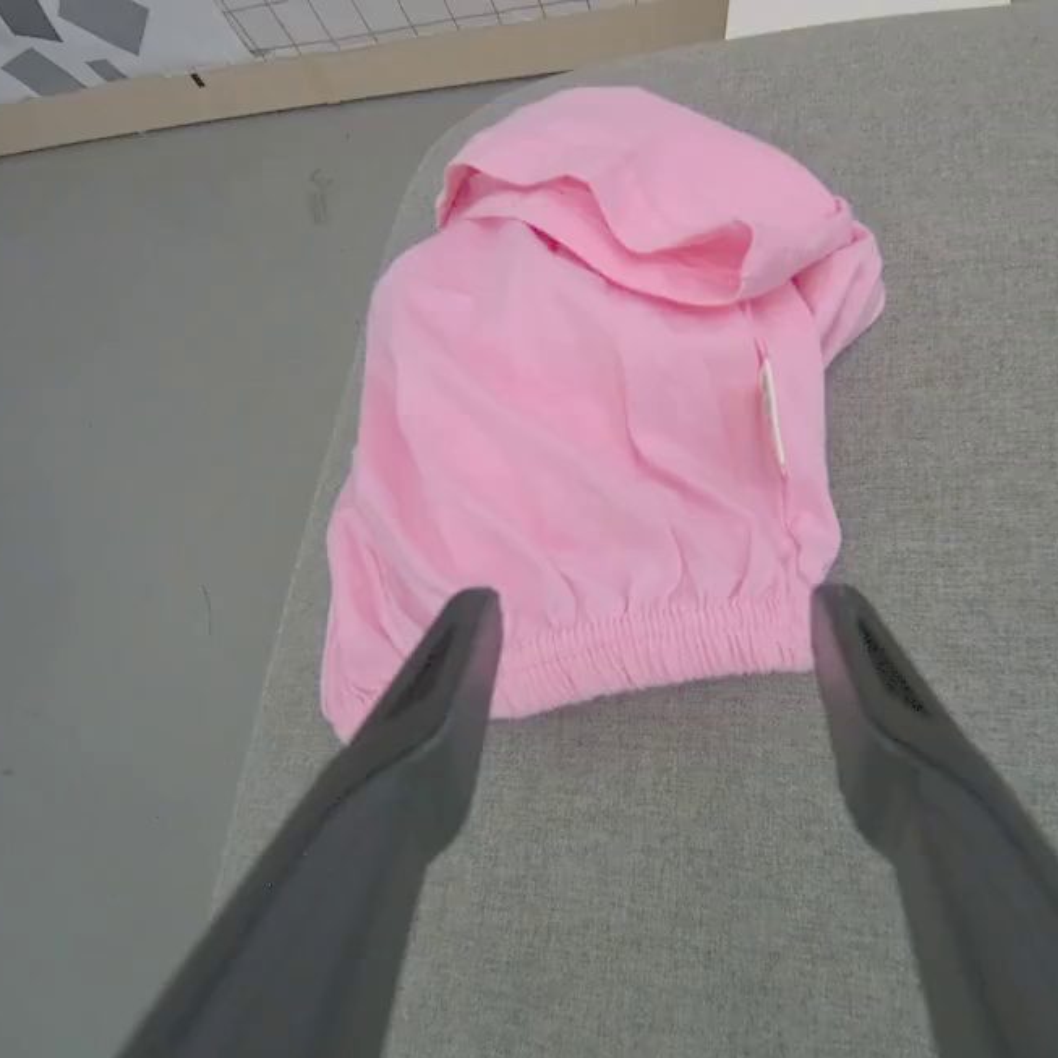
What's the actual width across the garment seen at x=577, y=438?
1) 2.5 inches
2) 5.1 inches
2
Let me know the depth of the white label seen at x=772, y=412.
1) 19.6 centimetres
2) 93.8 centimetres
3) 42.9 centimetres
1
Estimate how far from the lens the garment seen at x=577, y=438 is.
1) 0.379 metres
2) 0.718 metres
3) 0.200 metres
3
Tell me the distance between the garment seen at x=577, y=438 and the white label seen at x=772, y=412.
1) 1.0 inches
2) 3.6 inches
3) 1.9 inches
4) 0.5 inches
3
